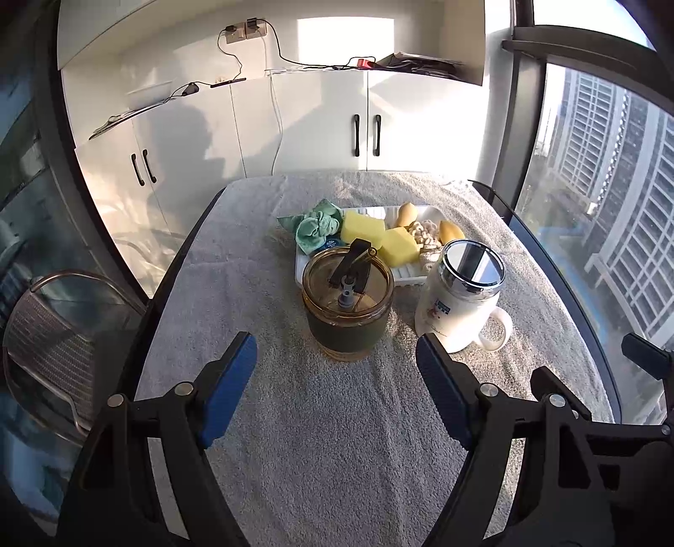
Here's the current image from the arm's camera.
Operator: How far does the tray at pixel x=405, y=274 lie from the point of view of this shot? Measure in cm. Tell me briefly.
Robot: Around 39.3cm.
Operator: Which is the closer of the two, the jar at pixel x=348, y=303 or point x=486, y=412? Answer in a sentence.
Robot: Point x=486, y=412 sits closer.
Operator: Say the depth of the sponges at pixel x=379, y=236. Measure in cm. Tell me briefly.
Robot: Approximately 39.3cm.
